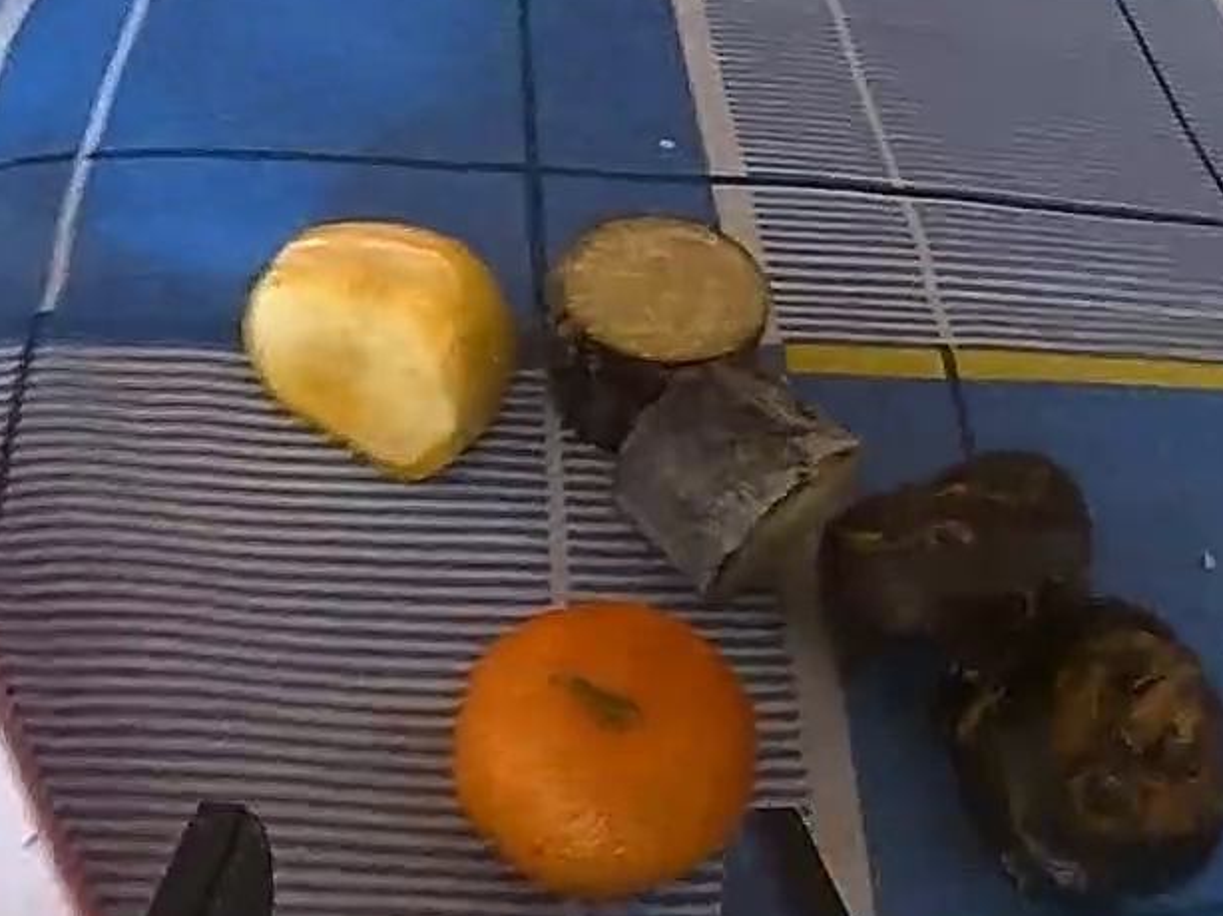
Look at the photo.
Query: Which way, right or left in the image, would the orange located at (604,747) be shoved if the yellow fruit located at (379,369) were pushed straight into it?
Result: Right.
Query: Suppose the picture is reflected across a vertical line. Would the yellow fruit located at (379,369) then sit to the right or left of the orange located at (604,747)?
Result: Right.
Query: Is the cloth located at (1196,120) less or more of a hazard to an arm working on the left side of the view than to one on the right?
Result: Less.
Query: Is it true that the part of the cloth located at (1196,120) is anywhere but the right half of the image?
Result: No.
